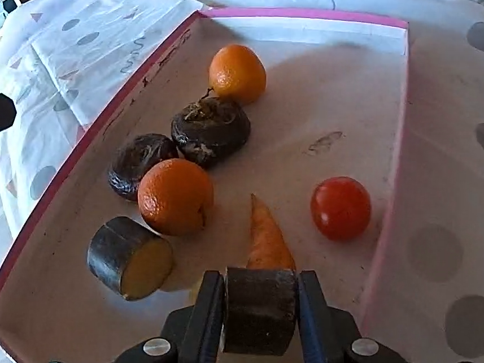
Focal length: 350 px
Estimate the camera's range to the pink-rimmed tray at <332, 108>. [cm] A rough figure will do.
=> 22 cm
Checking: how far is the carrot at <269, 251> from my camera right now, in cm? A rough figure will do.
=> 15 cm
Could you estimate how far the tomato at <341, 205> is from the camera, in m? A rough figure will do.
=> 0.15 m
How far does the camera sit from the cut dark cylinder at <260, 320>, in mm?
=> 107 mm
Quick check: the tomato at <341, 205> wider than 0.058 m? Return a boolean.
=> false
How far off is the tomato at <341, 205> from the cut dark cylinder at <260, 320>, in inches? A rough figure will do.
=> 3 in
